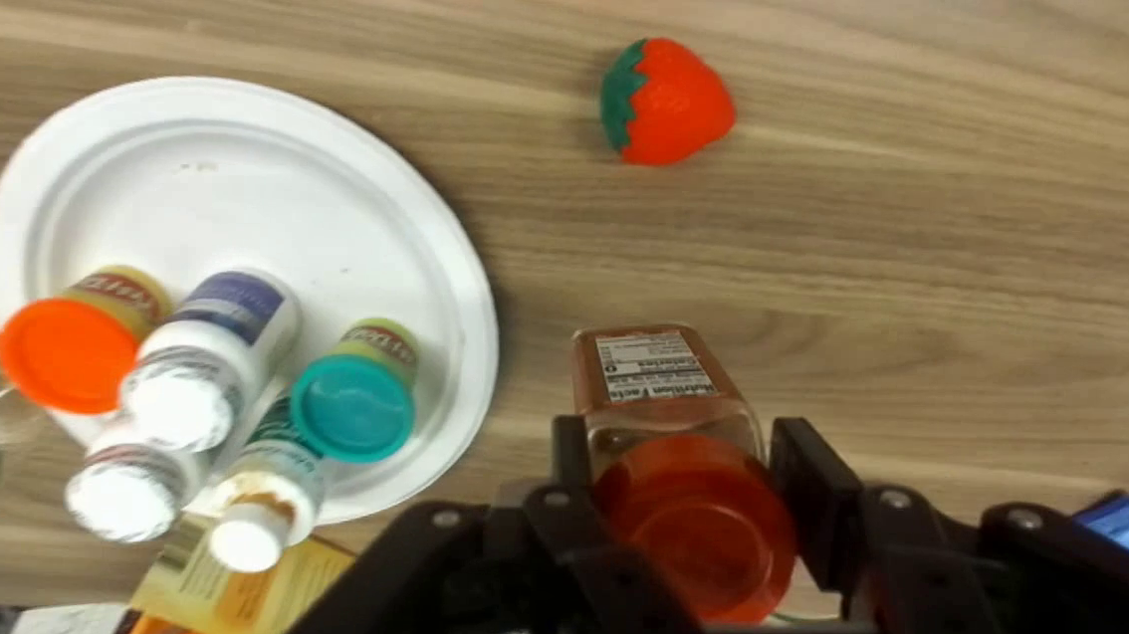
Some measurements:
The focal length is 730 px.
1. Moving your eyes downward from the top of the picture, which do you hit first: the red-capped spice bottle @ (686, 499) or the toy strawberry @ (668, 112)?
The toy strawberry.
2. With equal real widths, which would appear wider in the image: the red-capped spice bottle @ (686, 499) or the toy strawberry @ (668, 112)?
The red-capped spice bottle.
